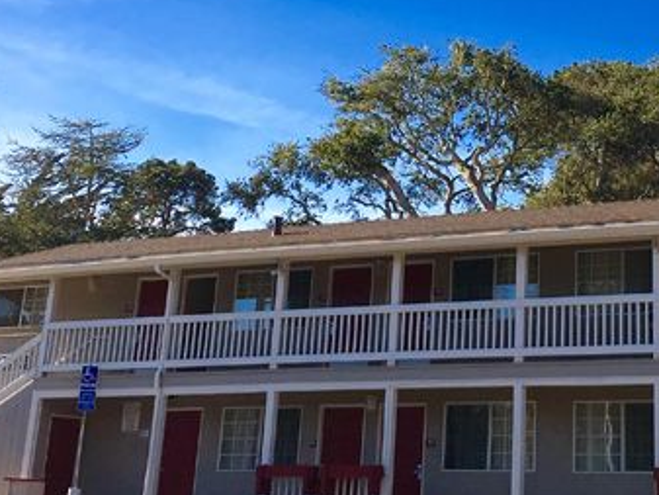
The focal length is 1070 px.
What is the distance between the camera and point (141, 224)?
173ft

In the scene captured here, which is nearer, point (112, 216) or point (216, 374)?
point (216, 374)

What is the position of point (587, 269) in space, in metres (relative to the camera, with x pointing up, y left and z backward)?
(-0.40, -4.62, -18.86)

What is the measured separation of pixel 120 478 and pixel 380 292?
649 cm

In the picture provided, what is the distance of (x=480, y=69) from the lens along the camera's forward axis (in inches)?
1615

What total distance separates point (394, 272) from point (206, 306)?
17.8 feet

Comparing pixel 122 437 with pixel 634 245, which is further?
pixel 122 437

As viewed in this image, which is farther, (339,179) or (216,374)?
(339,179)

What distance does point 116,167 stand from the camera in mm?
56127

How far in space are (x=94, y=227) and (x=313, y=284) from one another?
32414 millimetres

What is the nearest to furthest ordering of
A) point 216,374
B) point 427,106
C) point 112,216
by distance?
point 216,374 < point 427,106 < point 112,216

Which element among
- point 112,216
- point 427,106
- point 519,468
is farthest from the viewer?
point 112,216

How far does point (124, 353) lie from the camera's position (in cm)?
2169

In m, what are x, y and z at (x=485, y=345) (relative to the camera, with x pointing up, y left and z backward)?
(-1.67, -2.65, -18.12)

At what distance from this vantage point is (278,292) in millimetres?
20568

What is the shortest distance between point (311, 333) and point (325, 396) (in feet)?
5.34

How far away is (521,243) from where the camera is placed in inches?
712

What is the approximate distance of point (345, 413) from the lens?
20.6m

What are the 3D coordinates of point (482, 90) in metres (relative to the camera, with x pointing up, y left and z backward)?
(6.11, -5.92, -41.32)

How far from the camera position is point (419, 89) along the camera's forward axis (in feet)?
140

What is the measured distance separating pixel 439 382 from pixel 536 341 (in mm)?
1782

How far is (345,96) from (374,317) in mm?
26098

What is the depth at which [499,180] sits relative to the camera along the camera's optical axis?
4289 cm
